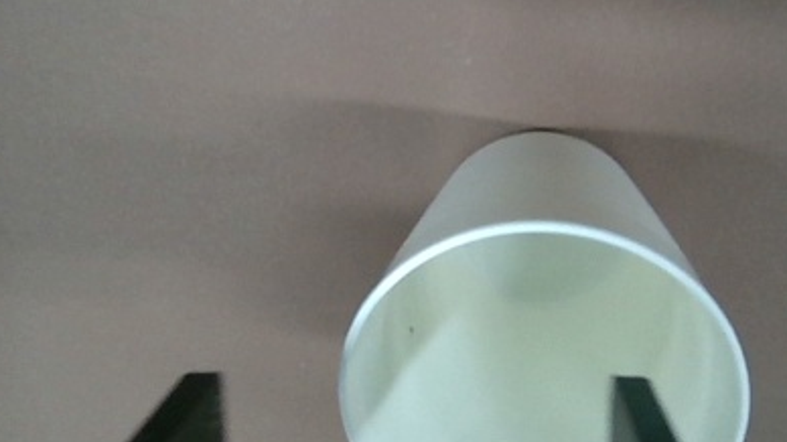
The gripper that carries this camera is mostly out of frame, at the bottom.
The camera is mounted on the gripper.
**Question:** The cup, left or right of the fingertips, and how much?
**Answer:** 0.033 m to the right

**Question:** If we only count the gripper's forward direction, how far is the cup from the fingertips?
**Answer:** around 0.066 m

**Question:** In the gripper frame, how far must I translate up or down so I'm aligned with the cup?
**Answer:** 0.012 m up

